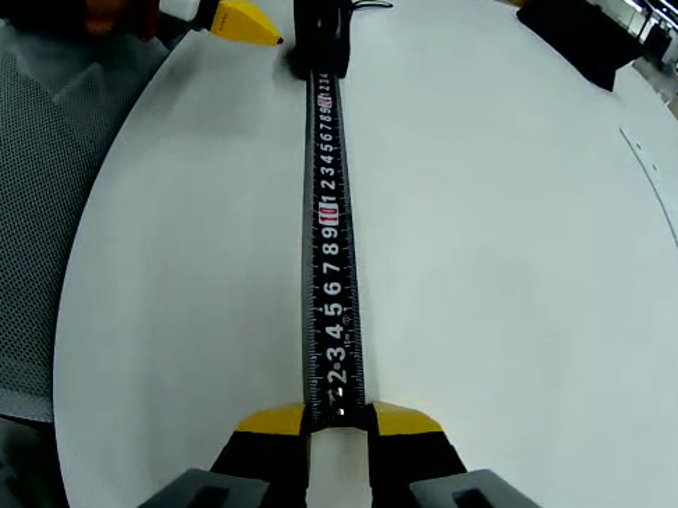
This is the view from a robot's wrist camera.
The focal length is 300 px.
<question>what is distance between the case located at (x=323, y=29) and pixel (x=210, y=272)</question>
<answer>19.4 cm.</answer>
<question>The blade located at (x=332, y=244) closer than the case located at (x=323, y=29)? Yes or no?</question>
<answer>Yes.</answer>
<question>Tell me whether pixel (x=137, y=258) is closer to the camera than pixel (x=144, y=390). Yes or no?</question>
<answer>No.</answer>
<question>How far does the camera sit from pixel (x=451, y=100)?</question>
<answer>21.1 cm.</answer>
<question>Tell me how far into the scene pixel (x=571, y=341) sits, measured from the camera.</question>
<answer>13.0 cm.</answer>
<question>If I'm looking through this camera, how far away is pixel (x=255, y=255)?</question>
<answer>15.6 cm.</answer>
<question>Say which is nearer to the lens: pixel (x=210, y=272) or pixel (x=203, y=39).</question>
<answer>Pixel (x=210, y=272).</answer>
